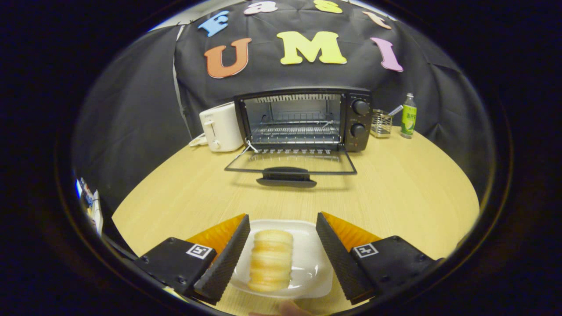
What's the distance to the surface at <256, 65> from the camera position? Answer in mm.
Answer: 571
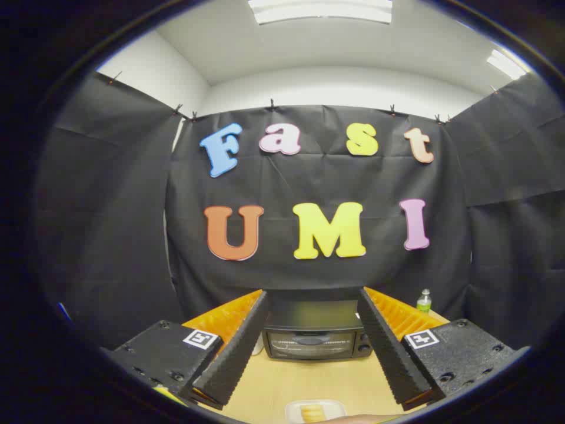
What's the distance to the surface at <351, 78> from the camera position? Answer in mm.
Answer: 1341
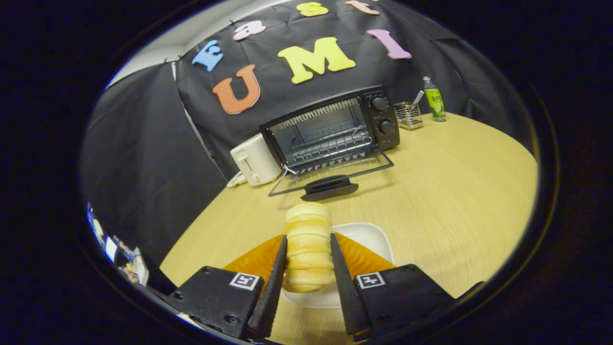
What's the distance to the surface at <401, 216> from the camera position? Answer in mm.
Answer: 188
